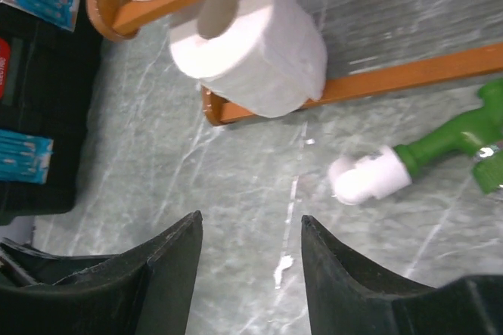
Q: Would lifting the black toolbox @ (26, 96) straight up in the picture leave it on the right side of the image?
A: no
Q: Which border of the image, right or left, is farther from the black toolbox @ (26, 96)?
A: right
